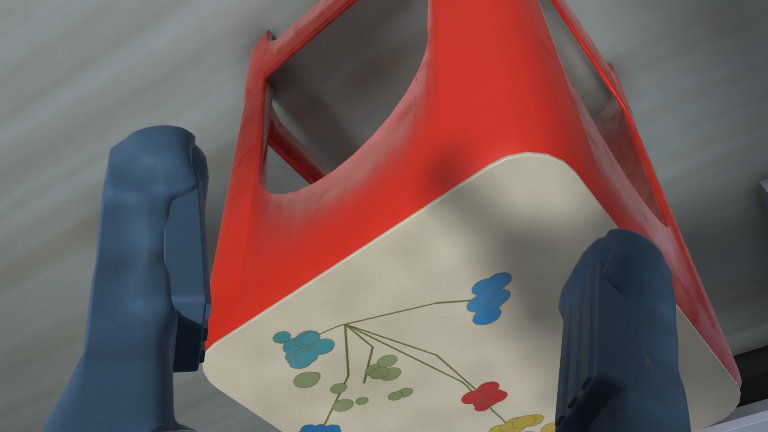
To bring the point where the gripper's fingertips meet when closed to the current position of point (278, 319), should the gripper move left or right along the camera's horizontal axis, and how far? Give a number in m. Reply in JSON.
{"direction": "left", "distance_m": 0.065}

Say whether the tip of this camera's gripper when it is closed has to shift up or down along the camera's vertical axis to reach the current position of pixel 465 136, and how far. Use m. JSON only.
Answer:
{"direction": "up", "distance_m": 0.043}

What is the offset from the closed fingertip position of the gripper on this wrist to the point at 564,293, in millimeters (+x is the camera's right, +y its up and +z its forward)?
(34, -14, 2)

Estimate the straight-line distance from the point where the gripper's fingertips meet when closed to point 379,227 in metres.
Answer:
0.211

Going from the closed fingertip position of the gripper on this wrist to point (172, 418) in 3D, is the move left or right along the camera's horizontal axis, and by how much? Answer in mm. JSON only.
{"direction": "left", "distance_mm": 27}

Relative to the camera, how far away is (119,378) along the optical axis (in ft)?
0.236

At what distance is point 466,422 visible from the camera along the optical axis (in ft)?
1.392

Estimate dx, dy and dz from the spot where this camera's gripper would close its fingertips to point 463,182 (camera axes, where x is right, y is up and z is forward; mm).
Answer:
(37, 18, 188)

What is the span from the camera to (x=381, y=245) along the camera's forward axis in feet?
1.097

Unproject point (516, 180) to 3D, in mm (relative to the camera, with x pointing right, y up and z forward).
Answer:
(66, 18, 308)

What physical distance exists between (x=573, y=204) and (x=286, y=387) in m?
0.219

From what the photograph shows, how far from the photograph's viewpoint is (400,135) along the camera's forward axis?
374 mm

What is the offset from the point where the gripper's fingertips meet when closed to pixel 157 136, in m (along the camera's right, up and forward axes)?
(-0.040, 0.015, -0.020)

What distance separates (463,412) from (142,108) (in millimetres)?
630

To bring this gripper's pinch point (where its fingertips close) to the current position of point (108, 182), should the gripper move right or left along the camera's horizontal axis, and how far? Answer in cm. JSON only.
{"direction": "left", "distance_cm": 4.6}

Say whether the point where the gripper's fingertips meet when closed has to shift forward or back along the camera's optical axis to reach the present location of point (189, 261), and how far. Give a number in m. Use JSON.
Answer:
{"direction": "back", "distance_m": 0.034}

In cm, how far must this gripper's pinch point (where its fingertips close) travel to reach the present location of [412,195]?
20.5

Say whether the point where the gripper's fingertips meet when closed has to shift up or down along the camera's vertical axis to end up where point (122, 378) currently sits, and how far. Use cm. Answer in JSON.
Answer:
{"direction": "down", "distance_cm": 1.8}

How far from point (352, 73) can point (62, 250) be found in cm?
56.0

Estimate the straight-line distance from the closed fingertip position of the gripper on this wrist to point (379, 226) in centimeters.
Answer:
21.2
